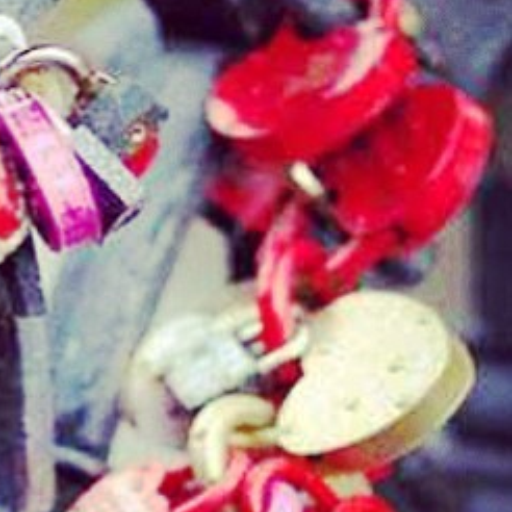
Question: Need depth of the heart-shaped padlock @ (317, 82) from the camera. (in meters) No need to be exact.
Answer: 1.40 m

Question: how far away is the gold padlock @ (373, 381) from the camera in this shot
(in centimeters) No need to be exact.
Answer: 131 cm

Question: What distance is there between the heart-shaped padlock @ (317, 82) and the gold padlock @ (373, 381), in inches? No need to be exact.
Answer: 5 in

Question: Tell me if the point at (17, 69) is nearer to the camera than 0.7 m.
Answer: no

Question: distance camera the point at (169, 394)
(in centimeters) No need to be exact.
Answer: 138 cm

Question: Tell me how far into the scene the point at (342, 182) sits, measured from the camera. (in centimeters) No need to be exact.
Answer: 142 cm

